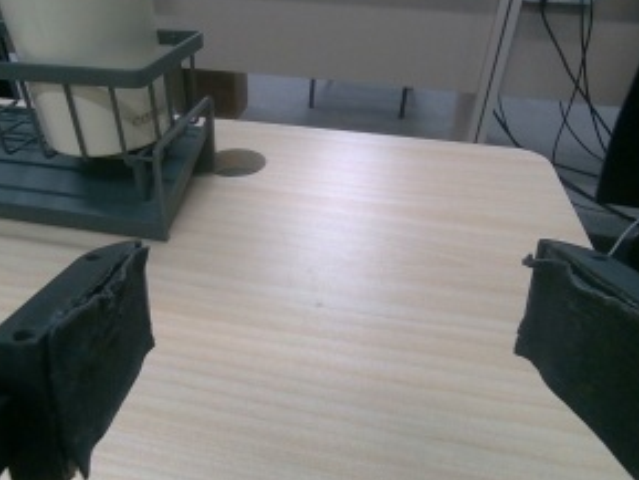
[request] Given the spot at 615,228 and the basket located at 23,175, return the one closer to the camera.
A. the spot at 615,228
B. the basket located at 23,175
[reply] B
[request] hey which is further back, the spot at 533,315 or the spot at 184,21
A. the spot at 184,21
B. the spot at 533,315
[reply] A
[request] how far away is the spot at 321,220 from the camera in this shot
A. 64 centimeters
B. 32 centimeters
[reply] B
[request] The spot at 286,60 or the spot at 390,105, which one's closer?
A. the spot at 390,105
B. the spot at 286,60
[reply] B
[request] the depth at the spot at 217,337?
A. 34 centimeters
B. 23 centimeters
[reply] B
[request] Could you work out the distance between the basket located at 23,175 and the spot at 286,60?
A. 137 centimeters
B. 79 centimeters
[reply] A
